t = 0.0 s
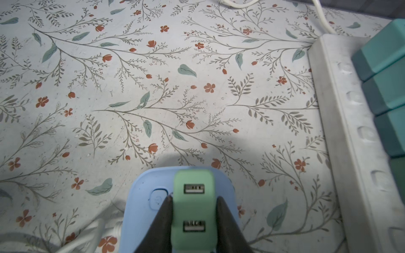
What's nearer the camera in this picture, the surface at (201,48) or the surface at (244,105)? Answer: The surface at (244,105).
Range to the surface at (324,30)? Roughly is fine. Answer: About 25 cm.
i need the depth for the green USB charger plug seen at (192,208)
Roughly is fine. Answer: About 8 cm.
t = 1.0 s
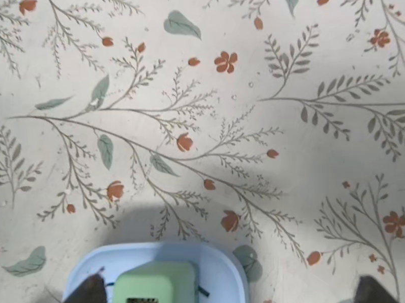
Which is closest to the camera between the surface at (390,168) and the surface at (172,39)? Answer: The surface at (390,168).
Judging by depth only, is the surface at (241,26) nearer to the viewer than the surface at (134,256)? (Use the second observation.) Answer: No.
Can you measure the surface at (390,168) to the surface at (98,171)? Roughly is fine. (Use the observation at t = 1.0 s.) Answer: About 19 cm.
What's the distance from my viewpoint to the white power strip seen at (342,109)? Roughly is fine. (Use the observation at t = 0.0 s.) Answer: About 16 cm.
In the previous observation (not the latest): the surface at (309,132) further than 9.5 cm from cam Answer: Yes.
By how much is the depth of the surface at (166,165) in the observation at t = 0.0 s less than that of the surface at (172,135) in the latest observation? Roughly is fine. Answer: 7 cm.
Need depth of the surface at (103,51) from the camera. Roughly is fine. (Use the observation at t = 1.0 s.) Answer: About 25 cm.
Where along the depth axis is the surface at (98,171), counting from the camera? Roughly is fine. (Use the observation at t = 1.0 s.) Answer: About 24 cm.
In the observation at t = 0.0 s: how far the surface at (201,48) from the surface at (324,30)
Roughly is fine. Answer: About 22 cm.
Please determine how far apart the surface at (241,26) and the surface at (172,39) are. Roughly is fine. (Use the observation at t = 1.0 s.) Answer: About 5 cm.
